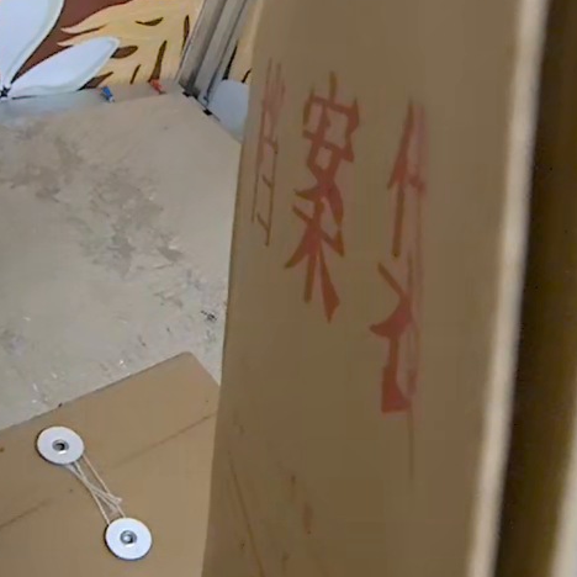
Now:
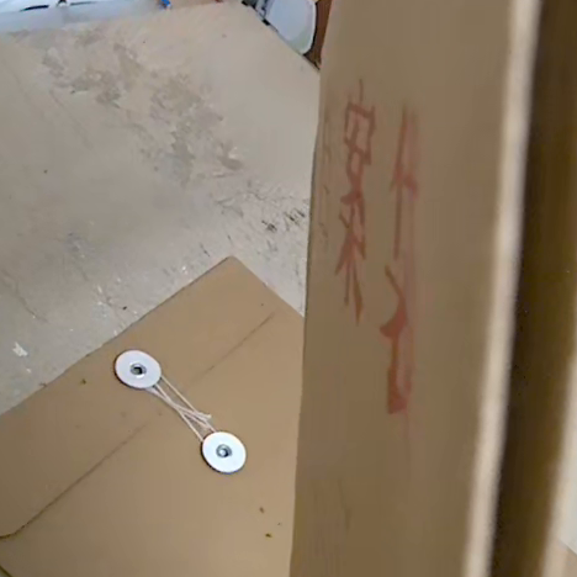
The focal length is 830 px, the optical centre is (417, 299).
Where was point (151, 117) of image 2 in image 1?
[90, 211]
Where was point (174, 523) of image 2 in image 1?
out of view
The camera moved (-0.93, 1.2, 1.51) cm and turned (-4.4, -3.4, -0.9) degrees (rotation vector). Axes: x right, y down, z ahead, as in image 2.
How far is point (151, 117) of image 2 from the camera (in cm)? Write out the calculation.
Match in image 1: (90, 211)
Lens distortion: small, but non-square pixels can throw off triangulation
Depth by eye ~ 61.2 cm
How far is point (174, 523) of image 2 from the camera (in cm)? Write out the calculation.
Match in image 1: out of view, so can't triangulate
Depth by eye ~ 40.8 cm
